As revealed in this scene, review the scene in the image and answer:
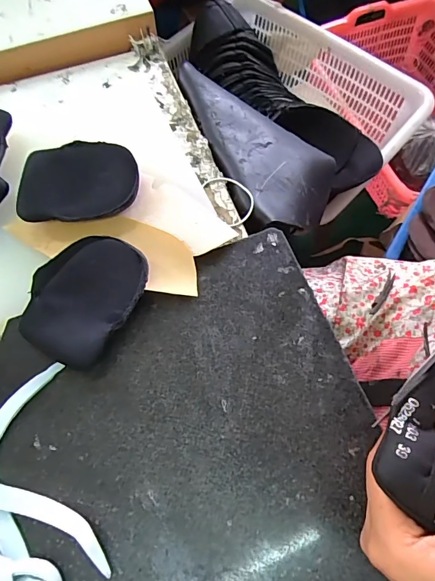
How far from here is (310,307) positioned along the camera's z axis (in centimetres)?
31.4

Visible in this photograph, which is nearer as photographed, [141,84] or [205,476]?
[205,476]

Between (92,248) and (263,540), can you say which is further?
(92,248)

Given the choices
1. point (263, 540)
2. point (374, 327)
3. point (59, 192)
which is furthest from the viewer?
point (374, 327)

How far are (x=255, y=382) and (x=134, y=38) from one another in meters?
0.390

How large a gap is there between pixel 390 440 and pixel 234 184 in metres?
0.265

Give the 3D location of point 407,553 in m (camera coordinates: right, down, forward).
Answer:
(0.085, 0.117, 0.176)

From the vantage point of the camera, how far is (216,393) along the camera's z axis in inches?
11.39

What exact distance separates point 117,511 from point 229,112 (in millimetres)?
384

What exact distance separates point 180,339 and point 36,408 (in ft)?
0.374

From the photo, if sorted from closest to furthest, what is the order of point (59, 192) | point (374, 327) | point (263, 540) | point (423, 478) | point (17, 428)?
point (423, 478), point (263, 540), point (17, 428), point (59, 192), point (374, 327)

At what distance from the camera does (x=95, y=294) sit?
0.299 metres

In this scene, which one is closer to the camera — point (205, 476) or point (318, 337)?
point (205, 476)

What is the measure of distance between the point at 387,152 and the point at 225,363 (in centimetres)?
48.6

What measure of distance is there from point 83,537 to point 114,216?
0.765 feet

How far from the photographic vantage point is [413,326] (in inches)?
14.74

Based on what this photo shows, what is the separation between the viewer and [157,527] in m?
0.256

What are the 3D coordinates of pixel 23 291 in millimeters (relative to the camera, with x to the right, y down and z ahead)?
(-155, 1, 316)

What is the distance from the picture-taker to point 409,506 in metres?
0.184

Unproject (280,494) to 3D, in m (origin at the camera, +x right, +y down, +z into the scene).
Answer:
(0.042, 0.136, 0.264)

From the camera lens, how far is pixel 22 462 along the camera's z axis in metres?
0.270

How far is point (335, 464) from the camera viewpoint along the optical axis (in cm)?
27.1

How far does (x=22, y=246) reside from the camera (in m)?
0.324
